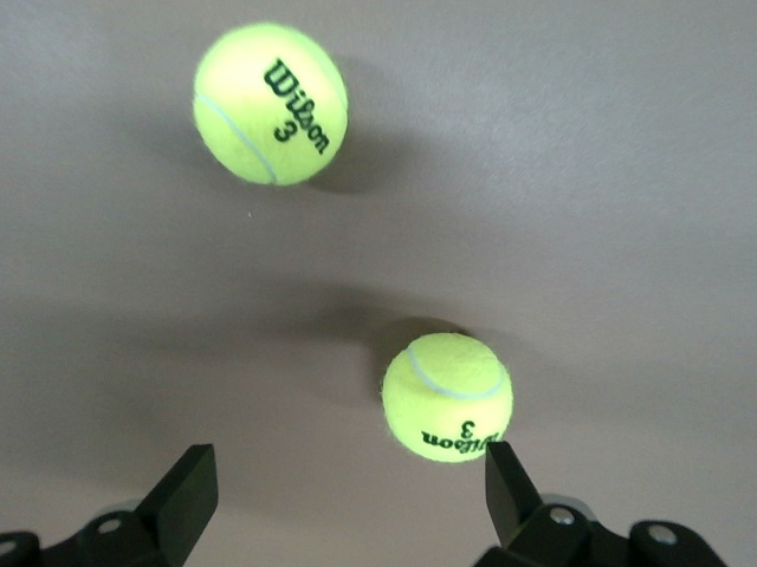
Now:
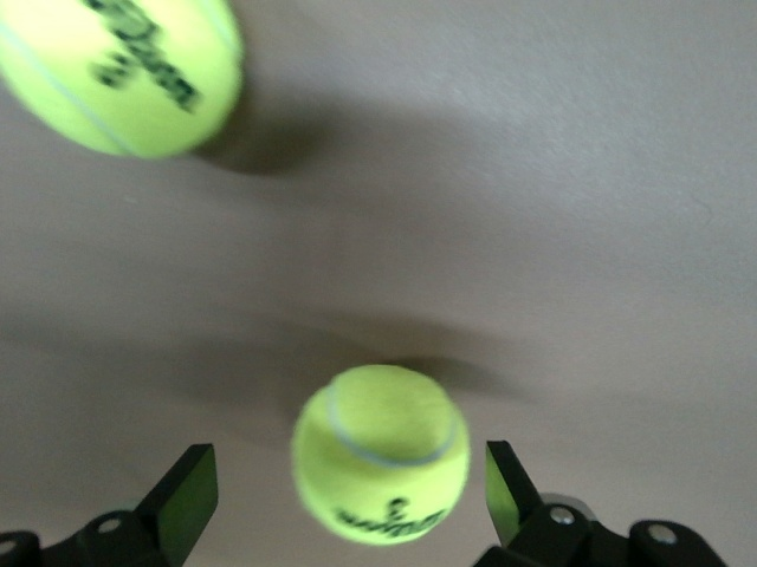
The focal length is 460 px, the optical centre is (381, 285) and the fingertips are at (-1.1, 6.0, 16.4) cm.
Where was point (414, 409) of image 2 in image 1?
[475, 360]
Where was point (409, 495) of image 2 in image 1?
[475, 420]
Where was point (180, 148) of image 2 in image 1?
[307, 177]
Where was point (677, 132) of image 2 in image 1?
[656, 155]
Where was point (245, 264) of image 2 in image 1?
[337, 262]
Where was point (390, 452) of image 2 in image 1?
[462, 389]
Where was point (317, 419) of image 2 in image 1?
[403, 370]
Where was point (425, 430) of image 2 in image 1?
[484, 374]
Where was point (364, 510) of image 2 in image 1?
[443, 432]
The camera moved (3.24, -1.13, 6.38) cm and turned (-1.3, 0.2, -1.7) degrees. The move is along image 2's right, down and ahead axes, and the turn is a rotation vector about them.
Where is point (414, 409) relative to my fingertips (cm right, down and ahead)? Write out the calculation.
Match in image 1: (475, 360)
Lens distortion: small
With the camera's turn undone = (475, 360) rotated by (1.3, -0.2, 1.7) degrees = (471, 352)
Parallax in x = 471 - 414 = 57 px
Pixels from centre = 471 - 381 = 90 px
Depth = (focal length * move right - pixels from centre * move ahead) / parallax = (460 * 3.24 - 90 * 6.38) / 57 = (1490.4 - 574.2) / 57 = 916.2 / 57 = 16.1 cm
Right of the camera = (x - centre x) * depth / focal length = (414 - 381) * 16.1 / 460 = 1.2 cm
Down from the camera = (y - centre y) * depth / focal length = (409 - 285) * 16.1 / 460 = 4.3 cm
Offset = (right, down, depth) - fingertips = (1.2, 4.3, 16.1) - (-1.1, 6.0, 16.4) = (2.3, -1.7, -0.3) cm
Between the fingers? maybe
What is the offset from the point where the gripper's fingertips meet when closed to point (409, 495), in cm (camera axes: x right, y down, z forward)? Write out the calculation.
Match in image 1: (475, 420)
Lens distortion: small
With the camera's turn undone = (475, 420) rotated by (1.3, -0.2, 1.7) degrees = (469, 411)
Parallax in y = 411 - 495 = -84 px
Pixels from centre = 411 - 285 = 126 px
Depth = (focal length * move down - pixels from centre * move ahead) / parallax = (460 * (-1.13) - 126 * 6.38) / (-84) = (-519.8 - 803.88) / (-84) = -1323.68 / (-84) = 15.8 cm
Right of the camera = (x - centre x) * depth / focal length = (409 - 381) * 15.8 / 460 = 1.0 cm
Down from the camera = (y - centre y) * depth / focal length = (495 - 285) * 15.8 / 460 = 7.2 cm
Offset = (right, down, depth) - fingertips = (1.0, 7.2, 15.8) - (-1.1, 6.0, 16.4) = (2.1, 1.2, -0.6) cm
Between the fingers? maybe
